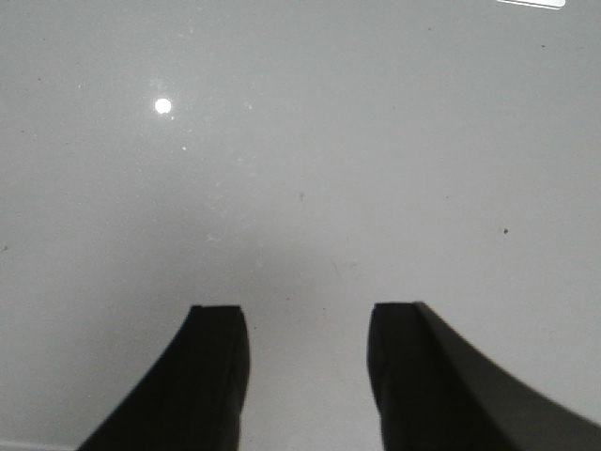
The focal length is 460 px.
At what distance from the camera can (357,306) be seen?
0.316 metres

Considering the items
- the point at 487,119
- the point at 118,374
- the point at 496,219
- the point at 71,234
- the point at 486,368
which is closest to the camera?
the point at 486,368

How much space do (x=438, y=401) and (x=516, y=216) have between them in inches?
11.93

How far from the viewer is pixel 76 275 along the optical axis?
0.309 meters

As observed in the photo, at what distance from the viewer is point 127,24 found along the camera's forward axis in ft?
1.232

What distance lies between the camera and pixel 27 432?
27.8 centimetres

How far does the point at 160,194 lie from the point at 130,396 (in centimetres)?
26.7

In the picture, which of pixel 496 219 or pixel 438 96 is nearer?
pixel 496 219

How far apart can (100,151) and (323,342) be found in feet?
0.687

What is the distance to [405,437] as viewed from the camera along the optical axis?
0.254ft

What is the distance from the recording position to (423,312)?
103mm

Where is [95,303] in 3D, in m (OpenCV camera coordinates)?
(-0.132, 0.058, 0.304)

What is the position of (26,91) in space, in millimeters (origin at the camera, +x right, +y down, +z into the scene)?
(-203, -92, 350)

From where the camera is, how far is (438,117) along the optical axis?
0.369 m

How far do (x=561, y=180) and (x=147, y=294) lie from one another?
0.317 metres

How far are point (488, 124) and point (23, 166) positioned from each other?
0.351m

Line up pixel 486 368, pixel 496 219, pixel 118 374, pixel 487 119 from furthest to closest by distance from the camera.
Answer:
1. pixel 487 119
2. pixel 496 219
3. pixel 118 374
4. pixel 486 368

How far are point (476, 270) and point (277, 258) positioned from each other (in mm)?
142

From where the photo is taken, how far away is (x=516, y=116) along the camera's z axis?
0.375 m

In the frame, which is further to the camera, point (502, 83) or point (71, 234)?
point (502, 83)

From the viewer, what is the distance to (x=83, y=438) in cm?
27.9

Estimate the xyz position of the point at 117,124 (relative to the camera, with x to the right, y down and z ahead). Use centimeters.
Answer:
(-13.4, -6.7, 34.7)

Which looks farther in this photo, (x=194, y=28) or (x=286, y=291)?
(x=194, y=28)
